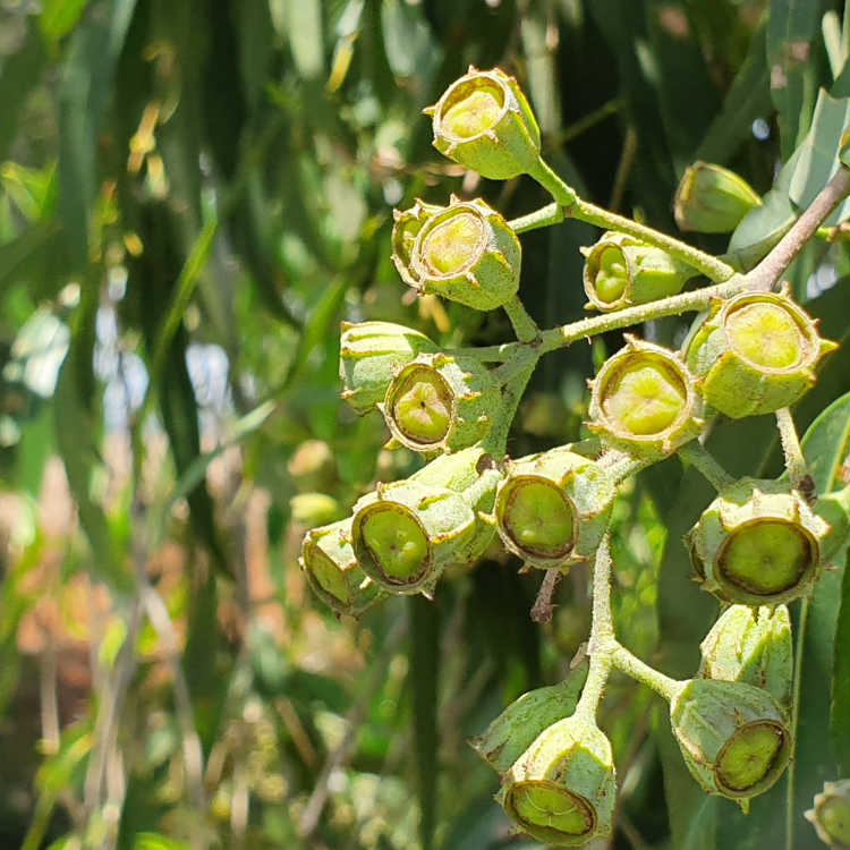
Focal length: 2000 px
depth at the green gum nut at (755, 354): 189mm
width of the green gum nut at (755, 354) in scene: 11mm
